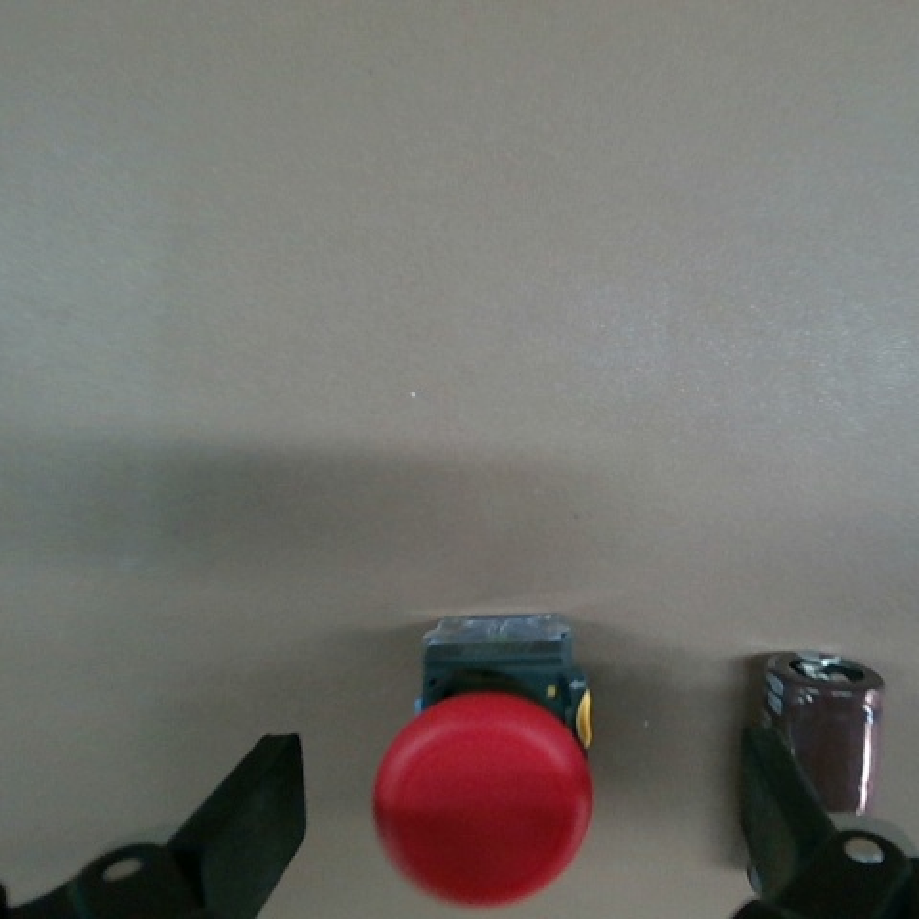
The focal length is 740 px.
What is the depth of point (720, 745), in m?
0.206
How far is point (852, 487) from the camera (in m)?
0.203
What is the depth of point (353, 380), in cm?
19.4
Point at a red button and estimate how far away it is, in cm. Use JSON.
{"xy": [483, 785], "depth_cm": 12.9}
